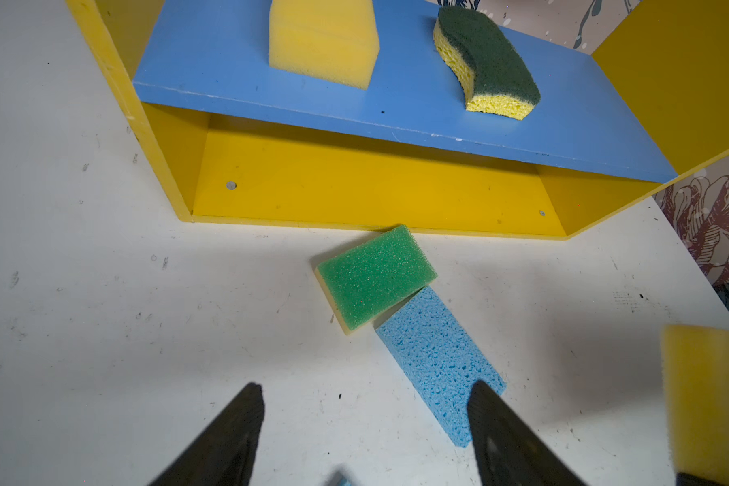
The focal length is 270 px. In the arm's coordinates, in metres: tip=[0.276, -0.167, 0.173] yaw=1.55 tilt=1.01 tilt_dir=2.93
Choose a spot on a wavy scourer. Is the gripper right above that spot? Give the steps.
Wavy scourer: at (486, 63)
Going straight down, the gripper lands at: (305, 401)
Error right in the image ~ 0.106 m
Error up in the image ~ 0.225 m
Image right, in the arm's axes = (cos(yaw), sin(yaw)) = (cos(1.55), sin(1.55)) = (0.021, 1.000)
Image up, in the arm's axes = (-sin(yaw), cos(yaw)) = (-1.000, 0.021)
Move = error right * image right + error up * image up = 0.106 * (0.021, 1.000) + 0.225 * (-1.000, 0.021) = (-0.223, 0.111) m
New position = tip + move = (0.276, -0.167) + (-0.223, 0.111) = (0.053, -0.056) m
Length of the move = sqrt((-0.223)**2 + 0.111**2) = 0.249 m
Lined up (within 0.02 m)? 0.249 >= 0.02, so no
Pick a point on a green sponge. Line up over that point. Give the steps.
Green sponge: at (374, 276)
Going straight down, the gripper lands at: (305, 401)
Error right in the image ~ 0.057 m
Error up in the image ~ 0.104 m
Image right, in the arm's axes = (cos(yaw), sin(yaw)) = (cos(1.55), sin(1.55)) = (0.021, 1.000)
Image up, in the arm's axes = (-sin(yaw), cos(yaw)) = (-1.000, 0.021)
Move = error right * image right + error up * image up = 0.057 * (0.021, 1.000) + 0.104 * (-1.000, 0.021) = (-0.103, 0.059) m
New position = tip + move = (0.276, -0.167) + (-0.103, 0.059) = (0.173, -0.108) m
Length of the move = sqrt((-0.103)**2 + 0.059**2) = 0.119 m
Lined up already (within 0.02 m)? 0.119 >= 0.02, so no
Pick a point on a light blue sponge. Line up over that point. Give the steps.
Light blue sponge: at (435, 357)
Going straight down, the gripper lands at: (305, 401)
Error right in the image ~ 0.120 m
Error up in the image ~ 0.034 m
Image right, in the arm's axes = (cos(yaw), sin(yaw)) = (cos(1.55), sin(1.55)) = (0.021, 1.000)
Image up, in the arm's axes = (-sin(yaw), cos(yaw)) = (-1.000, 0.021)
Move = error right * image right + error up * image up = 0.120 * (0.021, 1.000) + 0.034 * (-1.000, 0.021) = (-0.031, 0.121) m
New position = tip + move = (0.276, -0.167) + (-0.031, 0.121) = (0.245, -0.046) m
Length of the move = sqrt((-0.031)**2 + 0.121**2) = 0.125 m
Lined up already (within 0.02 m)? 0.125 >= 0.02, so no
